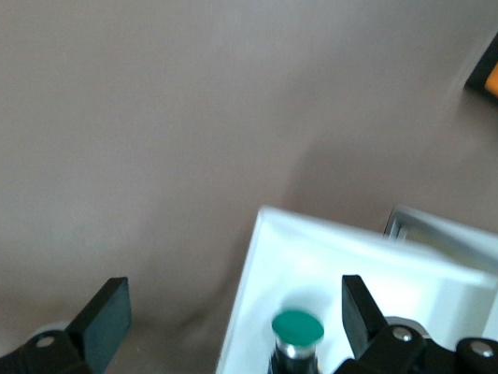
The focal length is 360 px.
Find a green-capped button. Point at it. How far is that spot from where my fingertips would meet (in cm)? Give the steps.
Where the fingertips would meet: at (235, 282), depth: about 16.4 cm
Green-capped button: at (295, 326), depth: about 25.4 cm
Ahead = object depth - fingertip depth = 25.4 - 16.4 = 9.0 cm
Right of the fingertips: about 3.7 cm
Down from the fingertips: about 6.4 cm
Total distance = sqrt(ahead^2 + right^2 + down^2) = sqrt(9.0^2 + 3.7^2 + 6.4^2) = 11.6 cm
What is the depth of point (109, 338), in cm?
12.9
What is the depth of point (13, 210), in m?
0.340
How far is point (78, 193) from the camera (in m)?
0.342
